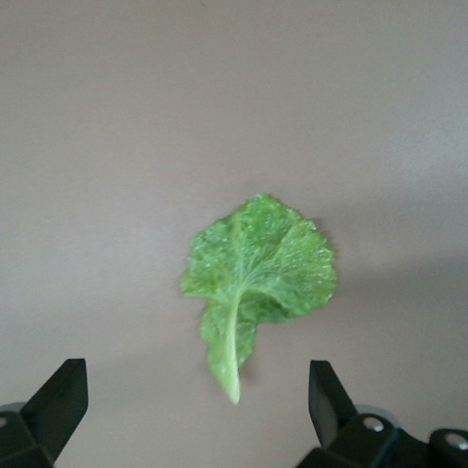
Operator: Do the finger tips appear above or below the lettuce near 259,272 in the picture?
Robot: Below.
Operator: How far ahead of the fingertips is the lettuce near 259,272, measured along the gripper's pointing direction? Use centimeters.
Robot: Around 16.0 cm.
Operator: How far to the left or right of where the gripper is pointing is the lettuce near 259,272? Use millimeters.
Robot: Right 43 mm.
